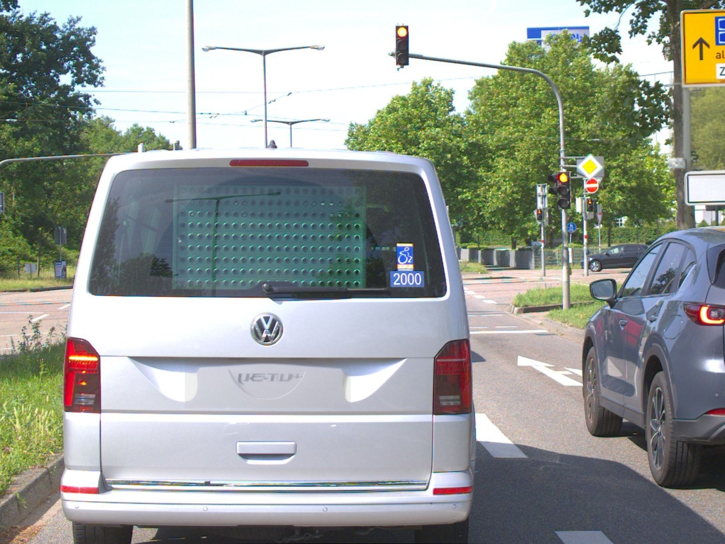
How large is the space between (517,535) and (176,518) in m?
2.50

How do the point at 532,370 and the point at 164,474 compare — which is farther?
the point at 532,370

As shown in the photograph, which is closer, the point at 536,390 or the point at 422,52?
the point at 536,390

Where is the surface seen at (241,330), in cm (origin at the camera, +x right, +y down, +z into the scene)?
(-53, 25, 677)

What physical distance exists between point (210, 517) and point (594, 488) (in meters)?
4.24

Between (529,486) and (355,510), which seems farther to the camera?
(529,486)

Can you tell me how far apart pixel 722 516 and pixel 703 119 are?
15.1 m

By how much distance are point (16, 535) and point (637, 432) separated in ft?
18.5

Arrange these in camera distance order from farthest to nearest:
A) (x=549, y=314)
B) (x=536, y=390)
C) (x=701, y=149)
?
1. (x=549, y=314)
2. (x=701, y=149)
3. (x=536, y=390)

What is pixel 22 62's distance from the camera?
255ft

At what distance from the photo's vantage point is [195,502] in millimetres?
6479

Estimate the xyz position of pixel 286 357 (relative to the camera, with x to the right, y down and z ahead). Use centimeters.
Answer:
(-33, 36, 668)

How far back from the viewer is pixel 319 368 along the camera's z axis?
6729 millimetres

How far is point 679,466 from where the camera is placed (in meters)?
9.57

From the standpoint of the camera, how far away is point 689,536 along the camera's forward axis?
8331 mm

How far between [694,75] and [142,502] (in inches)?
860

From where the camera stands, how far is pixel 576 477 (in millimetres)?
10383

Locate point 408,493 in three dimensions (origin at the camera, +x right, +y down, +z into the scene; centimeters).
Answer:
(20, 93, 655)

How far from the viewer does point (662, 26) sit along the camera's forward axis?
28245 millimetres

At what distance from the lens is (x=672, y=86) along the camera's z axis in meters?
27.6

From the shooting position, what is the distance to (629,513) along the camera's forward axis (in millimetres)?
9042

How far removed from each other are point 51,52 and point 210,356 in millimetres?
74737

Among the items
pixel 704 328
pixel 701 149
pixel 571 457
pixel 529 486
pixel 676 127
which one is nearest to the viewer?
pixel 704 328
